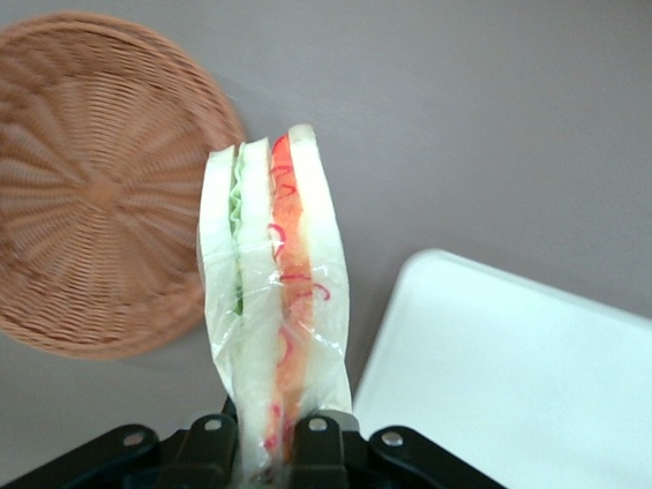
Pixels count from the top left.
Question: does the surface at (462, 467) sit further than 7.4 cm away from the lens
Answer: yes

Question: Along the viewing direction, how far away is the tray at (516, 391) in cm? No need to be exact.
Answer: That's 46 cm.

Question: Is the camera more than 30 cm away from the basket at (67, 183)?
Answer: yes

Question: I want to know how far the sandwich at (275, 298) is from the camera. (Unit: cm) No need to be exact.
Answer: I'd say 14 cm.

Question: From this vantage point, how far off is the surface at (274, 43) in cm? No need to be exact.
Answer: Somewhere near 41 cm.

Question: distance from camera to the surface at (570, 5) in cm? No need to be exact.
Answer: Its depth is about 41 cm.

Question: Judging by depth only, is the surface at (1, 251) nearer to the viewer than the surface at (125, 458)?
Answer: no

